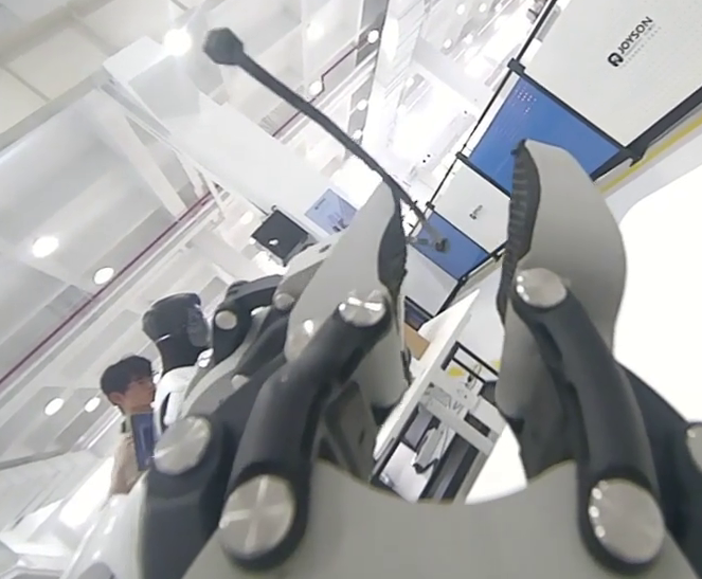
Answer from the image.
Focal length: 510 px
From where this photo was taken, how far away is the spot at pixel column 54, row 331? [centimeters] Around 835.4 centimeters.
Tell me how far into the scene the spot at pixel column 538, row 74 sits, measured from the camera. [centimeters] Around 270.0 centimeters.
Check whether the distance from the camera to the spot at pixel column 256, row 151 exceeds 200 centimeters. Yes.
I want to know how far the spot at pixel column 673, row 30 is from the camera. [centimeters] Around 191.7 centimeters.
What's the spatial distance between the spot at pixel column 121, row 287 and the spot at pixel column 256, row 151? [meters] Around 3.527 meters.
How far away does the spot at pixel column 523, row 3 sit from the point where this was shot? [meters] Around 6.796 meters.
